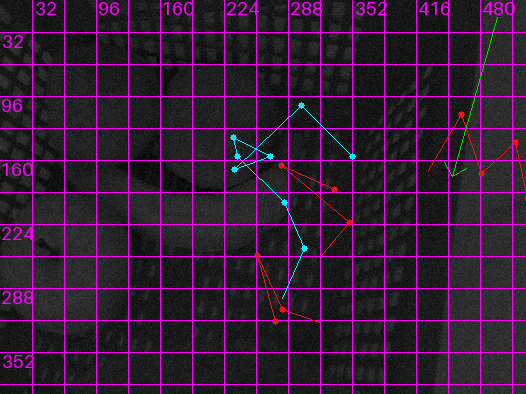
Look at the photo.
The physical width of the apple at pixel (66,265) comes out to 0.07 m.
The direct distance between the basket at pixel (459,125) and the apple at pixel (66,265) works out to 0.20 m.
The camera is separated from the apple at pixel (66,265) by 0.28 m.
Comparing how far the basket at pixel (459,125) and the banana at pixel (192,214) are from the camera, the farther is the banana.
